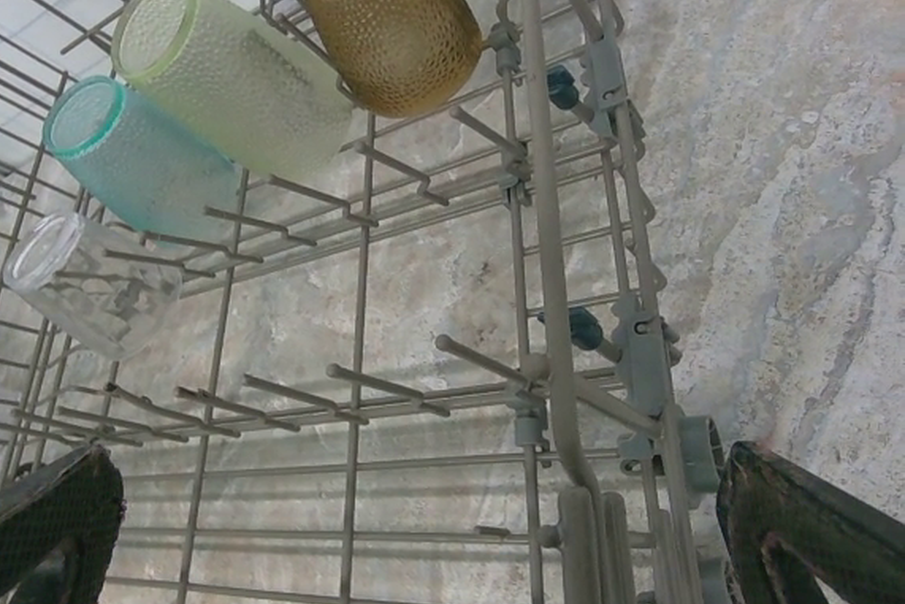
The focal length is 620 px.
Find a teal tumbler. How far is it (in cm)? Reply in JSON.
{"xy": [152, 172], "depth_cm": 35.9}
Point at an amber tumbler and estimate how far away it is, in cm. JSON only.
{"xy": [392, 16], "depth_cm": 26.7}
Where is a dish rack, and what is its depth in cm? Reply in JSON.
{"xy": [579, 539], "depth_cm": 9.9}
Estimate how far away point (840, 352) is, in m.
0.22
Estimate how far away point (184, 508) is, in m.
0.39
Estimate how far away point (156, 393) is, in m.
0.45
